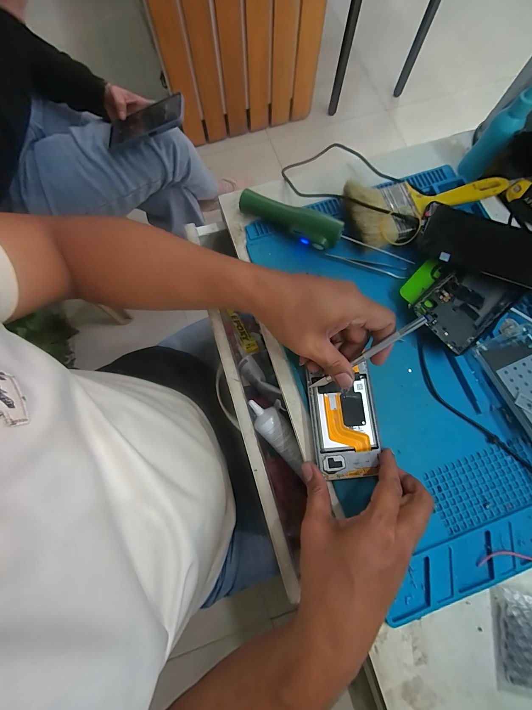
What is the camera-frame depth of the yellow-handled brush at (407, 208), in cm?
36.3
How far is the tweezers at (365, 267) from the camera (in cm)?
36.2
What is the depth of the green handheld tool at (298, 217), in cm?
35.8
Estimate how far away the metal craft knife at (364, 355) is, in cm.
29.0
